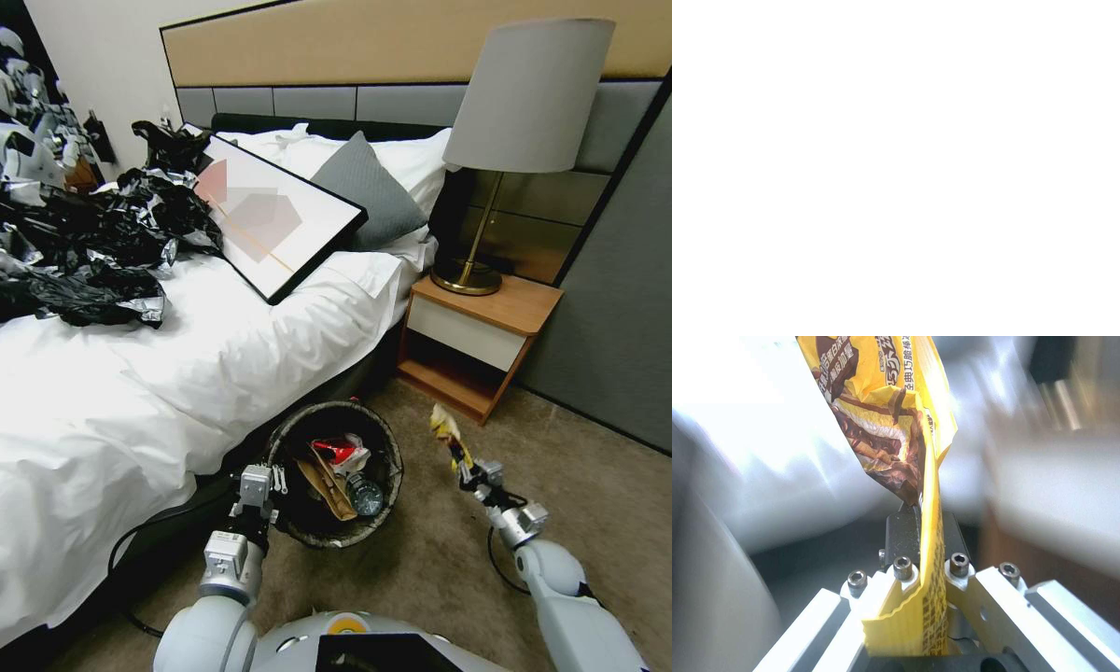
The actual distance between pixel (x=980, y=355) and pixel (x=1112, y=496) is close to 0.253 m.
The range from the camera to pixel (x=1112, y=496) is 0.264 m.
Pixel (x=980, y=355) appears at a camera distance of 0.393 m.
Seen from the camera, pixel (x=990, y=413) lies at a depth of 0.412 m.
